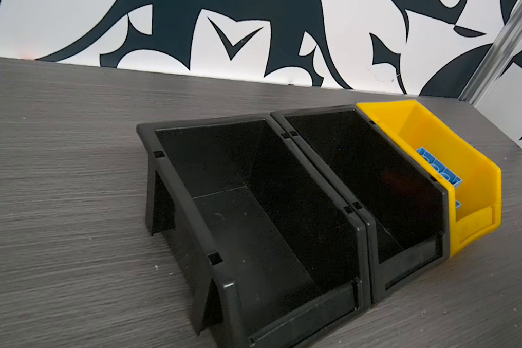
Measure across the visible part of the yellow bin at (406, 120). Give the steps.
Physical size ≈ 18.8 cm
Edges: (406, 100), (488, 233)
Size in pixels = √((488 - 406)² + (233 - 100)²) = 156 px
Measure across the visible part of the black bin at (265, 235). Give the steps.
Physical size ≈ 18.5 cm
Edges: (177, 122), (319, 337)
Size in pixels = √((319 - 177)² + (337 - 122)²) = 258 px
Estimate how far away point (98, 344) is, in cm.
22.3
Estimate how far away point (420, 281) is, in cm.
35.2
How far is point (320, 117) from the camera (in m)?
0.360
